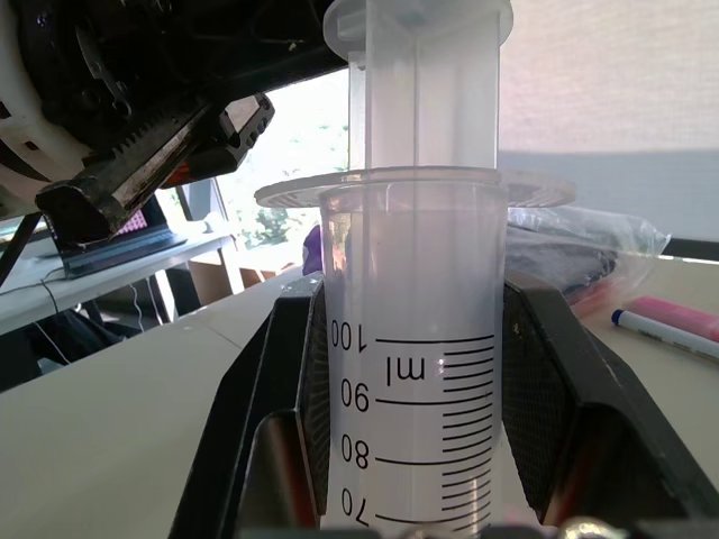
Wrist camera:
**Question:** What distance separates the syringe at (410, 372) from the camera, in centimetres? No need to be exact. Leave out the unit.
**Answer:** 8

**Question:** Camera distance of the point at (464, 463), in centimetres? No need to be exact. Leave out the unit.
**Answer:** 8

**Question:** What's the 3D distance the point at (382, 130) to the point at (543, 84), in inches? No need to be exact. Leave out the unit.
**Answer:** 30

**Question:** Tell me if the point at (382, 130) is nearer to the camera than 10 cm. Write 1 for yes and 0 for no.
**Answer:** 1

